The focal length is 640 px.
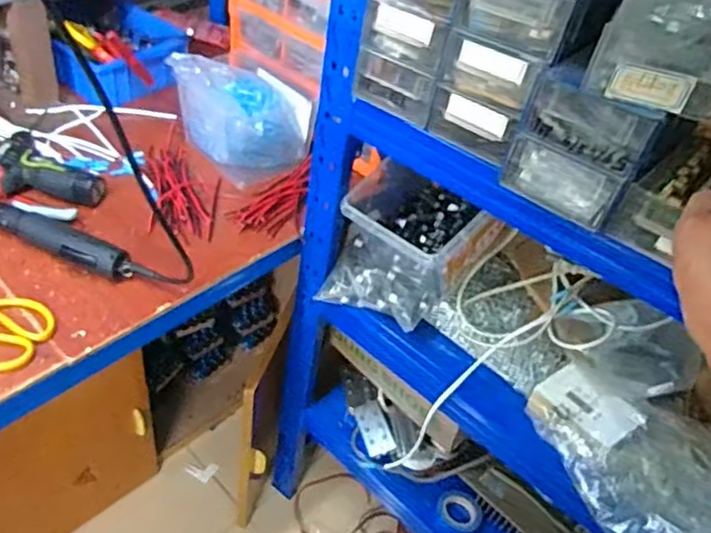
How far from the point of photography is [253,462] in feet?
3.618

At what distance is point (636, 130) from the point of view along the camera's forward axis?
526 mm

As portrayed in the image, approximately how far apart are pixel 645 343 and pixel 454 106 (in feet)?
1.180

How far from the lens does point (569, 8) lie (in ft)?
1.761

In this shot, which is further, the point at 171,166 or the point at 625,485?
the point at 171,166

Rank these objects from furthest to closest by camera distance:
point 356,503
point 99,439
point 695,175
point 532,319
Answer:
point 356,503 → point 99,439 → point 532,319 → point 695,175

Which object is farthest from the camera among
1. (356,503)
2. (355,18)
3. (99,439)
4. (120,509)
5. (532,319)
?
(356,503)

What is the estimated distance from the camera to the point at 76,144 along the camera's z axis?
93.7cm

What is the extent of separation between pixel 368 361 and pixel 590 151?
1.778 feet

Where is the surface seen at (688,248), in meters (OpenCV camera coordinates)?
(0.210, -0.011, 0.459)

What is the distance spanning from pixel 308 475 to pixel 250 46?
0.873 meters

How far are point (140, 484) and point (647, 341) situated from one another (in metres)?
0.963

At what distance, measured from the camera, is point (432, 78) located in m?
0.642

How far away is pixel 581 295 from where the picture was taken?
0.842 metres

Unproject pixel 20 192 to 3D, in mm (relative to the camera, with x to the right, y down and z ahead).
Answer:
(-473, -106, 836)

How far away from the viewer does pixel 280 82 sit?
101.6cm

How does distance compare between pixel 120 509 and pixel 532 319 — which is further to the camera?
pixel 120 509

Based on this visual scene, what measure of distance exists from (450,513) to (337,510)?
14.79 inches

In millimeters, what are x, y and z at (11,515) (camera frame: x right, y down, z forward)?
(-616, 448, 1040)

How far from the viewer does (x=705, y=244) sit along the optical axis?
456 millimetres

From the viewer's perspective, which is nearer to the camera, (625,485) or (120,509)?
(625,485)

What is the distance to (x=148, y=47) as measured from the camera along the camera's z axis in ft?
3.509

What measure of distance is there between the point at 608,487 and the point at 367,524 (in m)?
0.702
